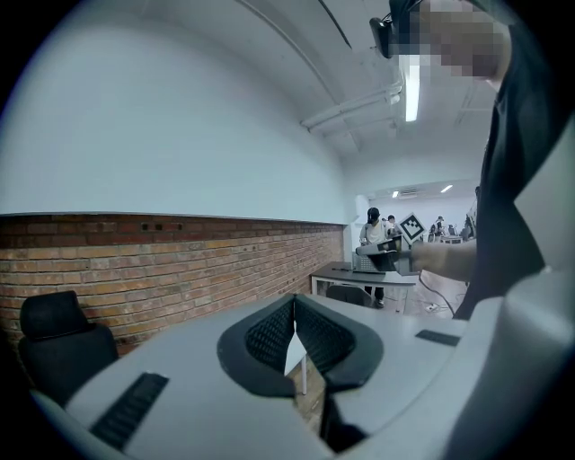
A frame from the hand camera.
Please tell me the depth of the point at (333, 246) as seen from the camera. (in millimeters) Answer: roughly 2488 millimeters
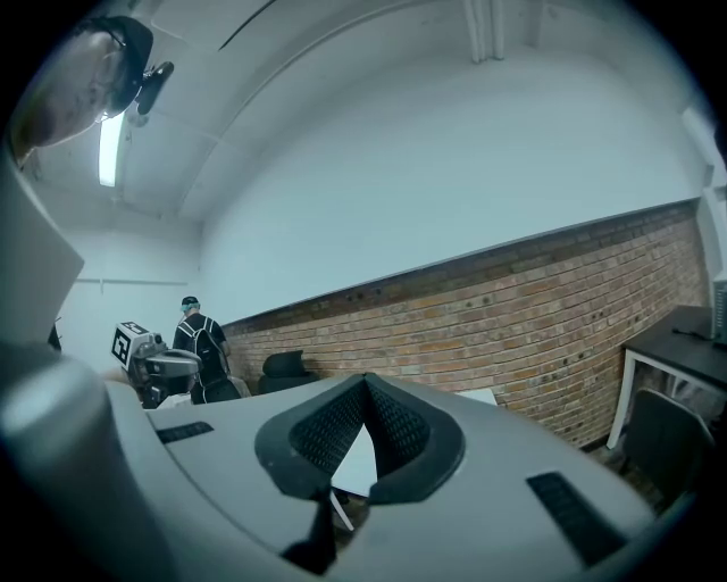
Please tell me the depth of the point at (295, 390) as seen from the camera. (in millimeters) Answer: roughly 77 millimeters
